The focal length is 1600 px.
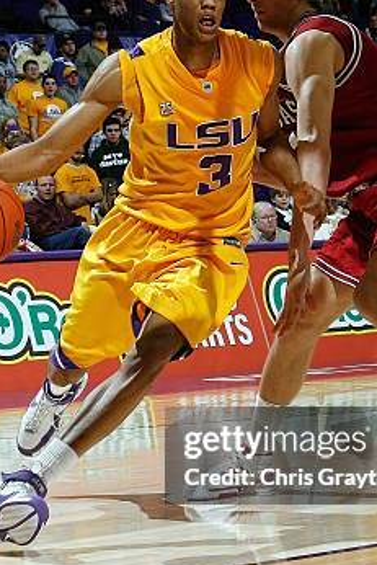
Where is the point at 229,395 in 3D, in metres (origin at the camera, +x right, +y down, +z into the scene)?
(0.25, 0.70, 9.92)

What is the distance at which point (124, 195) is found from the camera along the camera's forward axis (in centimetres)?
595

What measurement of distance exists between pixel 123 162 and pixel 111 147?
186 millimetres

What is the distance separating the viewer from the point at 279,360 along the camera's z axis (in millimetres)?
6369

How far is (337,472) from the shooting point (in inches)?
271

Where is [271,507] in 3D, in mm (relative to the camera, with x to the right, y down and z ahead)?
(319, 861, 6134)

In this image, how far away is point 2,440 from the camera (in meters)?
8.24

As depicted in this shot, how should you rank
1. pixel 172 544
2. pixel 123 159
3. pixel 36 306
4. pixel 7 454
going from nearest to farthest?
pixel 172 544 < pixel 7 454 < pixel 36 306 < pixel 123 159

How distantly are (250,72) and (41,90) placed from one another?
10115mm

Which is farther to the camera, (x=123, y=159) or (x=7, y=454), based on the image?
(x=123, y=159)

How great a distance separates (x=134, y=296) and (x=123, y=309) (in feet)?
0.21

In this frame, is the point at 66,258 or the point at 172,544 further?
the point at 66,258

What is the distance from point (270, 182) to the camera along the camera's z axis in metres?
6.15

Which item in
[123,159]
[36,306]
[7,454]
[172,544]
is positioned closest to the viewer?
[172,544]

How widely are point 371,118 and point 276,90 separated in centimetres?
50

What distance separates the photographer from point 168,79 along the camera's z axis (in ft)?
18.9

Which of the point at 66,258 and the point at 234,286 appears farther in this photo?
the point at 66,258

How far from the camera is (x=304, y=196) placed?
5647 mm

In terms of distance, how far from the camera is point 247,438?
663 cm

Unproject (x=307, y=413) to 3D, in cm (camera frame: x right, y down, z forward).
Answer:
(66, 73, 884)

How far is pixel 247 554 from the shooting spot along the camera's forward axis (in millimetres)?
5235

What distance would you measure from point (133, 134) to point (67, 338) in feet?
2.58

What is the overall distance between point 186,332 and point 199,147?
2.32 ft
